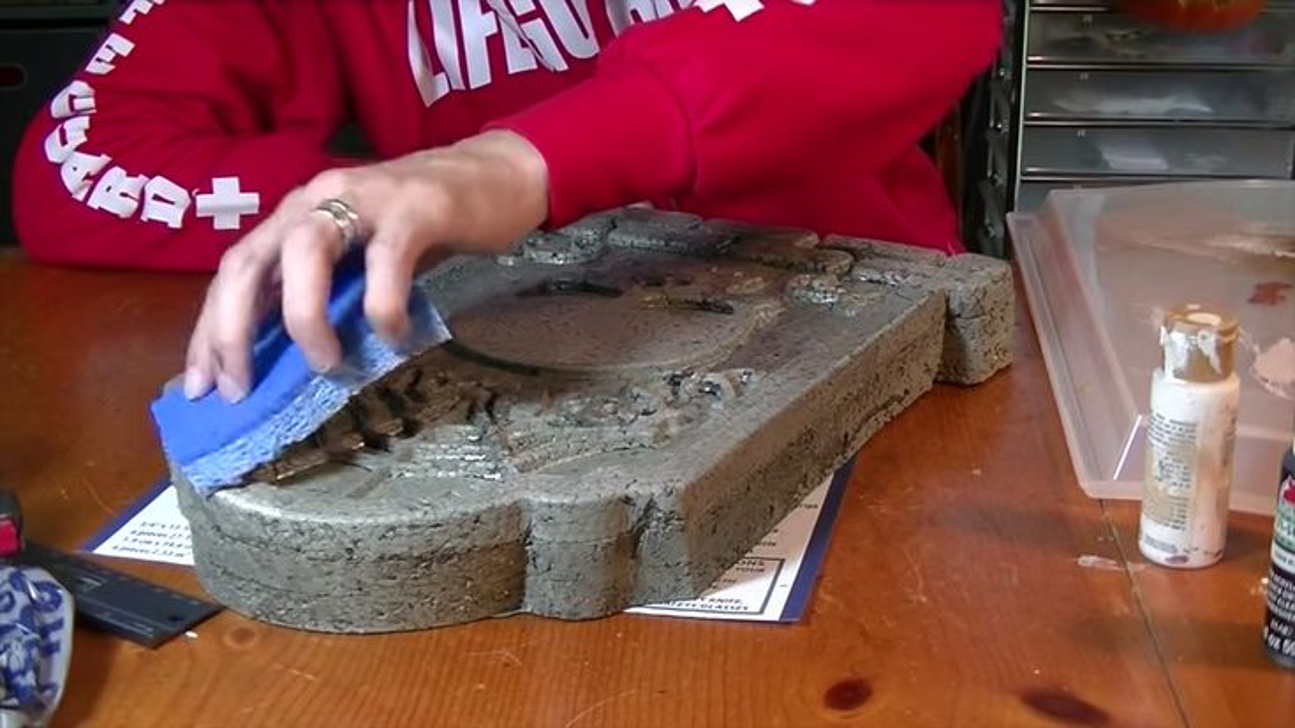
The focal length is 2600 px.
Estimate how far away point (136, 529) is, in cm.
119.1
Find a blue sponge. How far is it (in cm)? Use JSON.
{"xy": [286, 390], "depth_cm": 111.2}
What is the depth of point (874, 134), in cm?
130.1
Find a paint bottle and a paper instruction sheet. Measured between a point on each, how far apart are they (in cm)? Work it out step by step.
Paint bottle: pixel (1191, 441), depth ≈ 108.8 cm
Paper instruction sheet: pixel (726, 600), depth ≈ 111.3 cm
Gap across the image ≈ 20.6 cm
Depth gap = 111.3 - 108.8 = 2.5 cm
Distance = sqrt(gap across the image^2 + depth gap^2) = sqrt(20.6^2 + 2.5^2) = 20.8 cm
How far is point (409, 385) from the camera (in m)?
1.17
